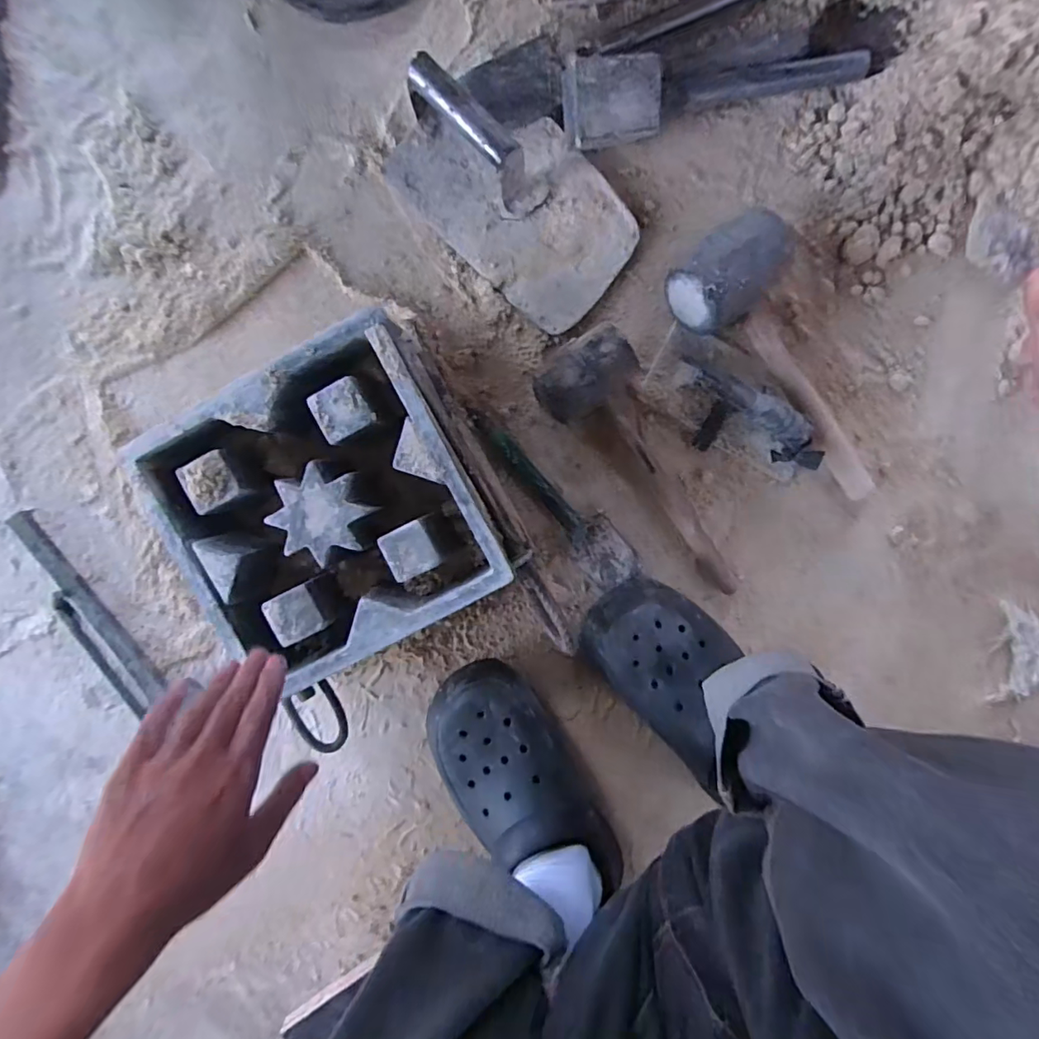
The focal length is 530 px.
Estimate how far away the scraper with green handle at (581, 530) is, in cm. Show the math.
Edge pixels: (472, 408), (609, 589)
True span ≈ 22.4 cm
Span in pixels = √((609 - 472)² + (589 - 408)²) = 227 px
Depth = focal length · true span / span in pixels = 530 · 22.4 / 227 = 52.3 cm
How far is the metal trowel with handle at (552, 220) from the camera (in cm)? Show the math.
Edge pixels: (431, 117), (606, 292)
True span ≈ 21.5 cm
Span in pixels = √((606 - 431)² + (292 - 117)²) = 247 px
Depth = focal length · true span / span in pixels = 530 · 21.5 / 247 = 46.1 cm
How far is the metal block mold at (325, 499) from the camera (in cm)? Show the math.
Edge pixels: (198, 601), (476, 440)
True span ≈ 28.2 cm
Span in pixels = √((476 - 198)² + (601 - 440)²) = 321 px
Depth = focal length · true span / span in pixels = 530 · 28.2 / 321 = 46.6 cm
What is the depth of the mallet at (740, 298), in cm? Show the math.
Edge pixels: (754, 208), (849, 499)
True span ≈ 28.9 cm
Span in pixels = √((849 - 754)² + (499 - 208)²) = 306 px
Depth = focal length · true span / span in pixels = 530 · 28.9 / 306 = 50.1 cm
